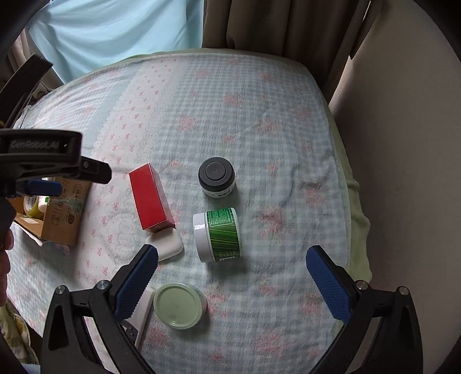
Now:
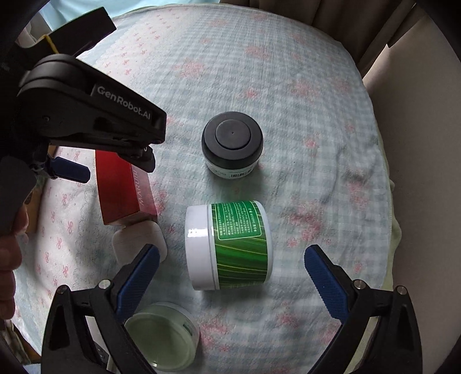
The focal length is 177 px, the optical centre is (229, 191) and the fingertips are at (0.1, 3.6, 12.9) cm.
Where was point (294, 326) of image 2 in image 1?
[274, 295]
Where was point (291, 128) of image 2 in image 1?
[257, 159]
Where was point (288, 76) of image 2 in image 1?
[256, 118]
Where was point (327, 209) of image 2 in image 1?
[285, 209]
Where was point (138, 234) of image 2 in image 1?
[164, 237]
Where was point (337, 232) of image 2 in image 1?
[296, 224]
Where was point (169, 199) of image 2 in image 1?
[182, 213]
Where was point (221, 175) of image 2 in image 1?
[212, 196]
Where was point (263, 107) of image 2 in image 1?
[237, 147]
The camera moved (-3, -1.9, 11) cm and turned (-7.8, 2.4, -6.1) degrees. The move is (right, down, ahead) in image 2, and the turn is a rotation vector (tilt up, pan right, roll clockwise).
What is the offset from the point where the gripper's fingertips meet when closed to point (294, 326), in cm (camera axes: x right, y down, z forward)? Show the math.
Same point in image 1: (274, 295)
Lens distortion: too large to triangulate
Depth by eye ≈ 14.8 cm
Right of the camera ≈ 7.3 cm
Down from the camera ≈ 15.3 cm
From the fingertips = (right, down, depth) - fingertips = (7.3, 15.3, 14.8) - (0.1, 3.6, 12.9) = (7.2, 11.7, 1.9) cm
If I closed now, would that point be between the fingertips? no
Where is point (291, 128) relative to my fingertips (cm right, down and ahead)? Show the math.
Same point in image 1: (257, 159)
Lens distortion: too large to triangulate
Depth by eye ≈ 20.1 cm
Right of the camera ≈ 7.7 cm
Down from the camera ≈ -7.9 cm
From the fingertips = (right, down, depth) - fingertips = (7.7, -7.9, 20.1) - (0.1, 3.6, 12.9) = (7.6, -11.5, 7.2) cm
If I closed now, would that point be between the fingertips? no
